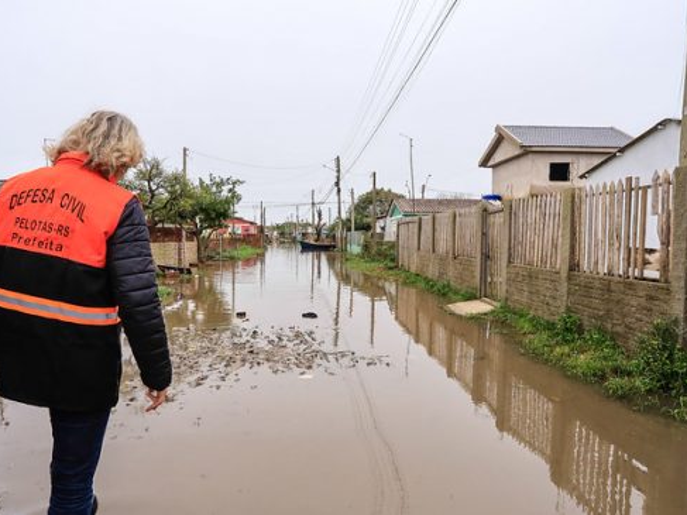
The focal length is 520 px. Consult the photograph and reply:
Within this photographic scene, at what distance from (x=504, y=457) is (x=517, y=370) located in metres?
2.30

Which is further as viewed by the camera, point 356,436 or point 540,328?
point 540,328

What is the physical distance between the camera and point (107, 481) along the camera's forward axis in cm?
295

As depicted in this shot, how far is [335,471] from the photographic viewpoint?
3185mm

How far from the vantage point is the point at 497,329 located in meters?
7.79

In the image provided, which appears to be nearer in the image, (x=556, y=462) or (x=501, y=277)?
(x=556, y=462)

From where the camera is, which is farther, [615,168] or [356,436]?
[615,168]

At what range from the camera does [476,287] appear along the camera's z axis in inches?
418

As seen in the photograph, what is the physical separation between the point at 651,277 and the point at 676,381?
134 cm

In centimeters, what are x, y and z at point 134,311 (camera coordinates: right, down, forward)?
(-81, 21, 198)

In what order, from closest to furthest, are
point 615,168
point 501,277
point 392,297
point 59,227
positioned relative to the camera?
1. point 59,227
2. point 501,277
3. point 392,297
4. point 615,168

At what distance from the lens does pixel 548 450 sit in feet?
11.9

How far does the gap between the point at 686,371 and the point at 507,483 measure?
246 cm

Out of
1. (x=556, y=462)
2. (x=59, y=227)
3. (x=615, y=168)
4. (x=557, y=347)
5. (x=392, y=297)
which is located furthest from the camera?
(x=615, y=168)

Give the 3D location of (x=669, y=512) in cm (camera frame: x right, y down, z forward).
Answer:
(168, 132, 281)

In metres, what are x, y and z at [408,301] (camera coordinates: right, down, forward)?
(1.42, 0.97, 11.69)

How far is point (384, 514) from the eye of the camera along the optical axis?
271cm

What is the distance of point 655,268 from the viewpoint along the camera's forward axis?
5.39 meters

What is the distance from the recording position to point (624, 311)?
5.65m

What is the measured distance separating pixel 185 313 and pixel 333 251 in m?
34.9

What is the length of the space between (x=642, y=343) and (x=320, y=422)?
10.4 ft

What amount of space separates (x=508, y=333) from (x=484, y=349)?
101 cm

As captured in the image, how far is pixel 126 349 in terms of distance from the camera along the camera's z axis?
627 cm
